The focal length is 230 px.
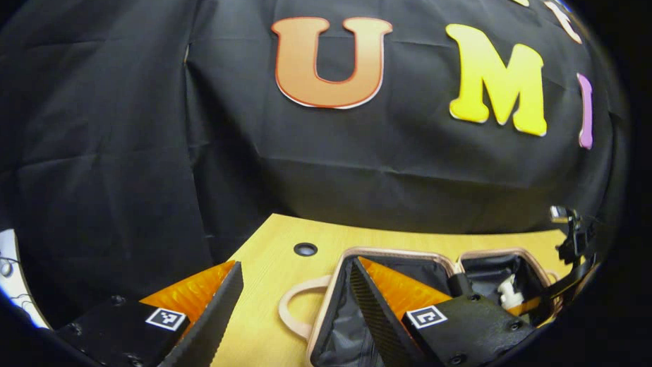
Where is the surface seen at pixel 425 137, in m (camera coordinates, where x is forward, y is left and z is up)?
(0.493, -0.241, 0.120)

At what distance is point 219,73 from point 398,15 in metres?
0.52

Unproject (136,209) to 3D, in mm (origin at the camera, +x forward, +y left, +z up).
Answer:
(458, 515, -94)

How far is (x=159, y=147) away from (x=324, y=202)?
491mm

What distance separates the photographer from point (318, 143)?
545 mm

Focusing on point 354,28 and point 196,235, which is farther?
point 196,235

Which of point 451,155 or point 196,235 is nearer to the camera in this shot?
point 451,155

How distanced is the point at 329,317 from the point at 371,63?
0.57 m

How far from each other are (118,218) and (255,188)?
0.43 metres

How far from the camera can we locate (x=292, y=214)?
0.64m

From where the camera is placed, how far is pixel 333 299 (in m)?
0.28

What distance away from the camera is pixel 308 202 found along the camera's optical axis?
608mm

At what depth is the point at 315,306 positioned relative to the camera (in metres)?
0.32

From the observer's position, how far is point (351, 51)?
0.46 metres

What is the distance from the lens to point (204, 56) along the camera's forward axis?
0.47 metres

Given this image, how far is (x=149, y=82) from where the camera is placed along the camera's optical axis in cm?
40.6

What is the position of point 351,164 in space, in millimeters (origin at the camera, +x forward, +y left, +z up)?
(548, -62, 51)

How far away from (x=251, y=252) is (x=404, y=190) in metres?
0.39

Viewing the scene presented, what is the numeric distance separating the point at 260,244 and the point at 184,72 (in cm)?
58.2

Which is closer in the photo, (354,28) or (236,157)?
(354,28)

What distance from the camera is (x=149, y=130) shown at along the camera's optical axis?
0.45 meters
